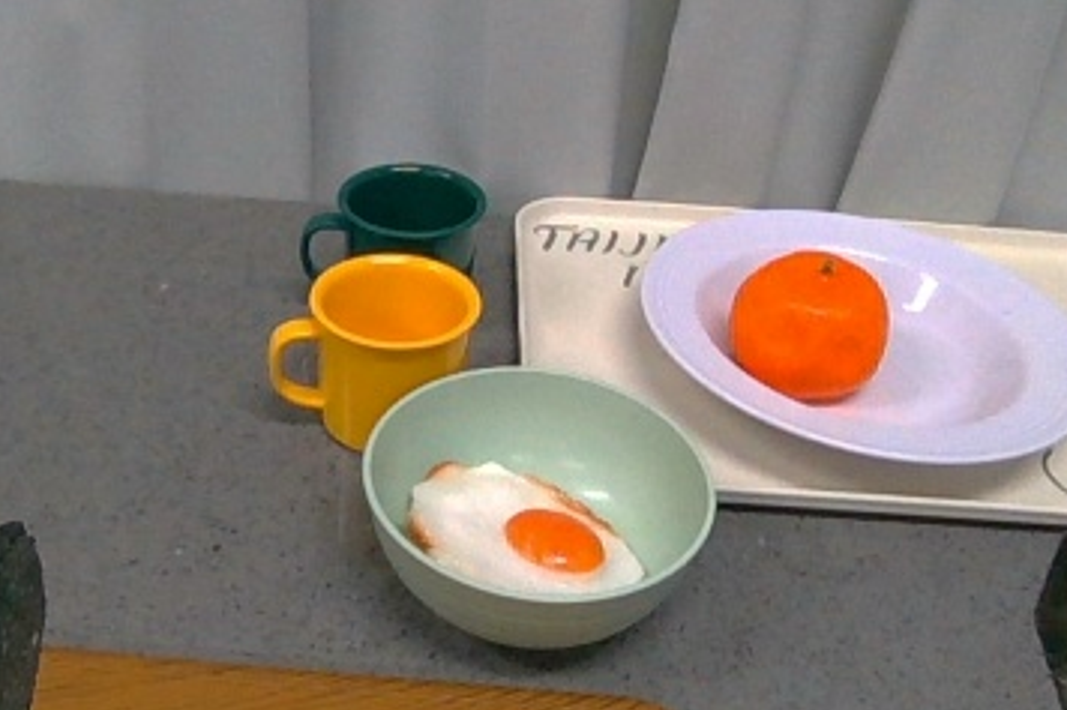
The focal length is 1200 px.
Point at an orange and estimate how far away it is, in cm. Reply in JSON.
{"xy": [813, 310], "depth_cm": 56.4}
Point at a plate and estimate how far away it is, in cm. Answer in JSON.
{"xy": [984, 378], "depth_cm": 62.0}
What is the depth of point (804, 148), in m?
0.721
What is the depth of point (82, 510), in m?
0.506
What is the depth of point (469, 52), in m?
0.697
